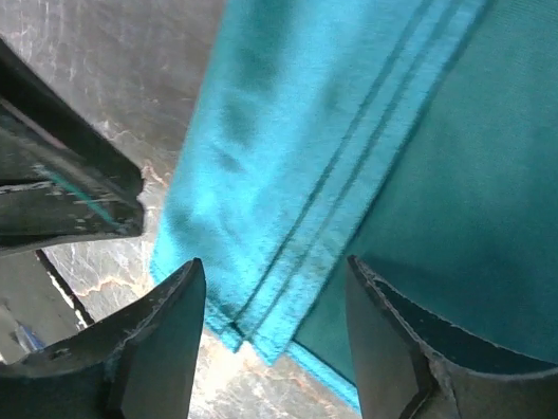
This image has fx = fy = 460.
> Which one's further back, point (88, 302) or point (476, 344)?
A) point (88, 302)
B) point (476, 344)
A
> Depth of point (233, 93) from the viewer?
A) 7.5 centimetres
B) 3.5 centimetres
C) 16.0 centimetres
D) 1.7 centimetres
C
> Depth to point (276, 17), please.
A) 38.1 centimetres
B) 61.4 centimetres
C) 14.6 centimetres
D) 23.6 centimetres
C
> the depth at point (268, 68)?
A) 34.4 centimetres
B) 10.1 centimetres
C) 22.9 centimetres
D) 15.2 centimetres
D
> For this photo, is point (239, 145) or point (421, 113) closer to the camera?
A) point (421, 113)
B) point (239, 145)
A
